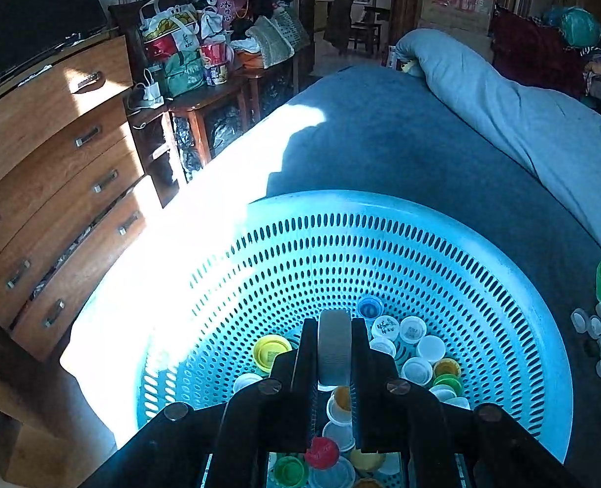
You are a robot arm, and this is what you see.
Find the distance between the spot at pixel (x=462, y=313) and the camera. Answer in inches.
Around 10.6 in.
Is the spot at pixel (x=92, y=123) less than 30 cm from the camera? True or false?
false
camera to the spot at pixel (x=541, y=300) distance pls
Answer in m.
It's about 0.194 m away.
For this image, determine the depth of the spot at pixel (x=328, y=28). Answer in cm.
Around 318.8 cm.
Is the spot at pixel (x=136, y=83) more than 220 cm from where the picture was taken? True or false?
false
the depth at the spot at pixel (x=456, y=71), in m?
That's 0.744 m.
